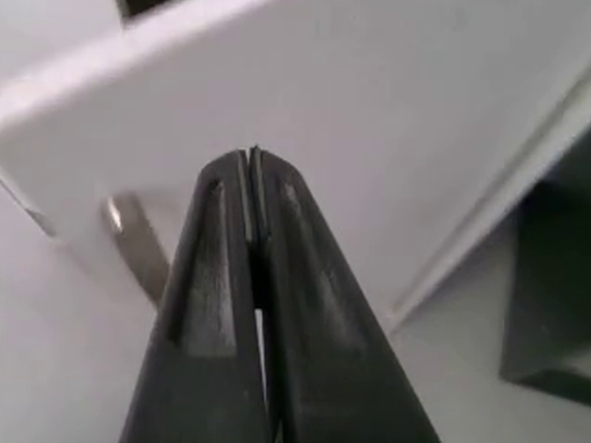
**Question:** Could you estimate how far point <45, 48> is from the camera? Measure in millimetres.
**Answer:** Depth: 467 millimetres.

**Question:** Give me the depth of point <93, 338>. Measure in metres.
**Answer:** About 0.990 metres from the camera.

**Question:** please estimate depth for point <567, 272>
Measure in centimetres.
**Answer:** Depth: 82.1 centimetres.

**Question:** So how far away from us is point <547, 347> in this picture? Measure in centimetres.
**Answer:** Point <547, 347> sits about 82.3 centimetres away.

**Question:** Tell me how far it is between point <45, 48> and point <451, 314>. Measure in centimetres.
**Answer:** roughly 76.5 centimetres

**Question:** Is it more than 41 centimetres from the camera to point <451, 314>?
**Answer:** Yep

